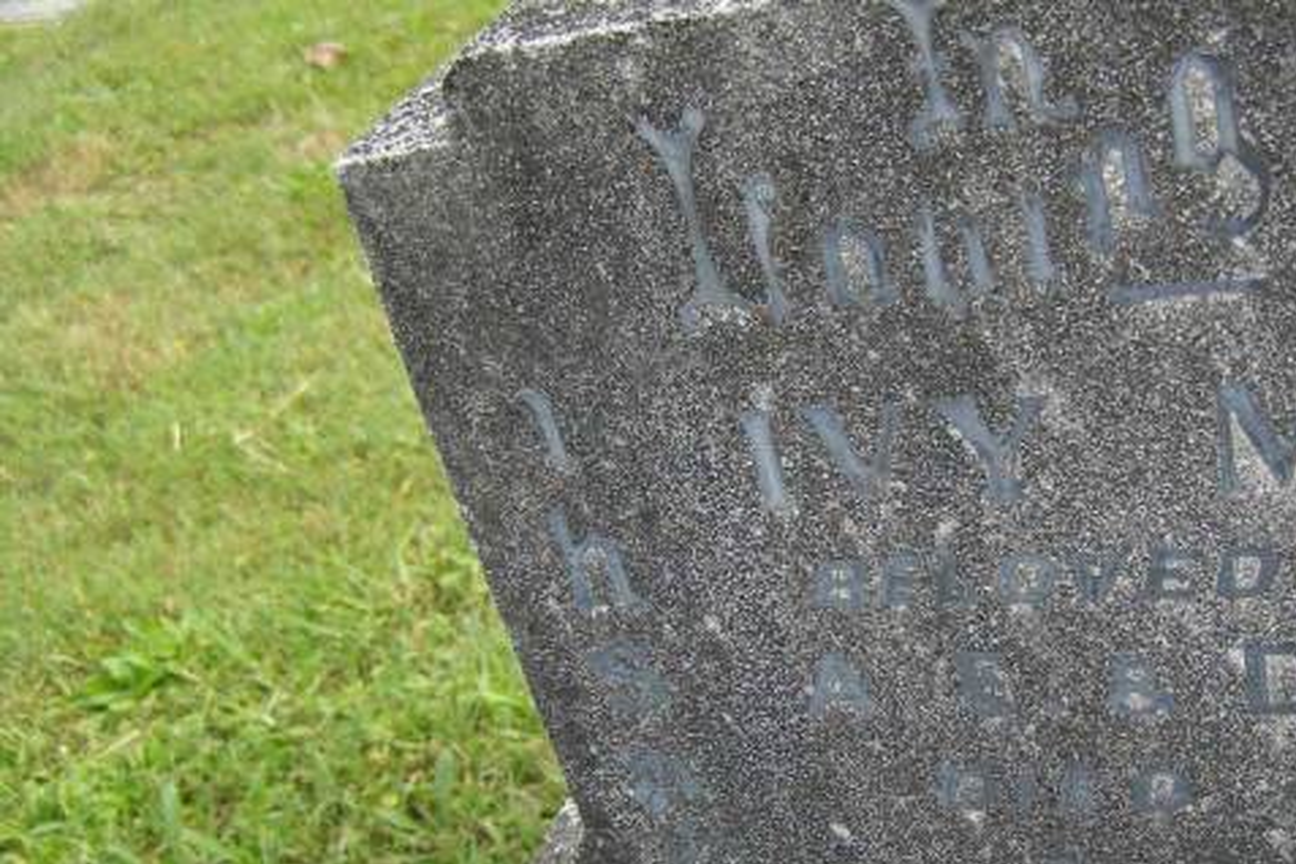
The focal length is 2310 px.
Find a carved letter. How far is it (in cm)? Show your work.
Pixel: (686, 191)
Edge pixels: (680, 115), (699, 327)
Size in pixels = sqrt((699 - 680)^2 + (327 - 115)^2) = 213 px
Real size ≈ 6.8 cm
Depth = focal length * real size / size in pixels = 2310 * 6.8 / 213 = 73.7 cm
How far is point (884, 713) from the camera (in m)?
0.838
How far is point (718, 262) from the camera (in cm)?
75.2
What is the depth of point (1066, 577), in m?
0.791
